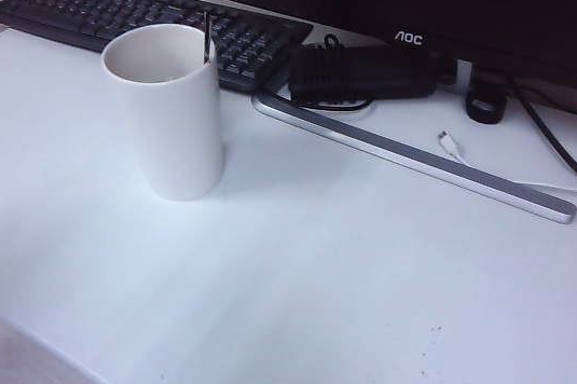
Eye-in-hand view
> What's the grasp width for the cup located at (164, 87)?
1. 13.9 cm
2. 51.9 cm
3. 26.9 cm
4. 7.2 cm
4
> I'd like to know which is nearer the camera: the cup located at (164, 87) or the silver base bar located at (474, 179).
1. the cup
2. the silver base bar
1
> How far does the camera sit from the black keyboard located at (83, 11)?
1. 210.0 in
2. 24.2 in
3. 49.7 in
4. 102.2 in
2
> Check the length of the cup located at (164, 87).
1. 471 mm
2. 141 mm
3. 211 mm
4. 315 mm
2
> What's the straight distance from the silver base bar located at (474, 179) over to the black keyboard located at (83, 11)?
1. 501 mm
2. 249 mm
1
